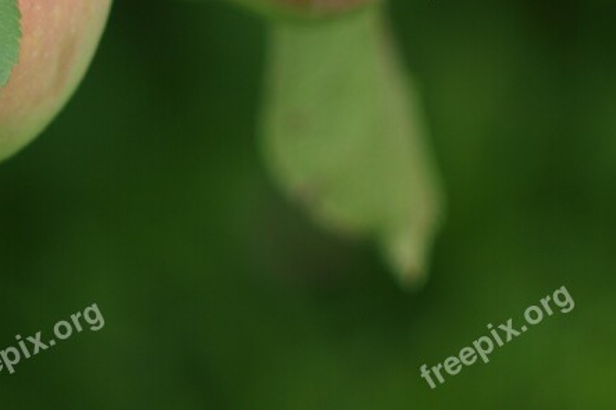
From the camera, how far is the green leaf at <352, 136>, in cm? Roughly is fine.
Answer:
The camera is 49 cm from the green leaf at <352, 136>.
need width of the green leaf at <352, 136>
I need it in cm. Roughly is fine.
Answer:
I'd put it at 4 cm.
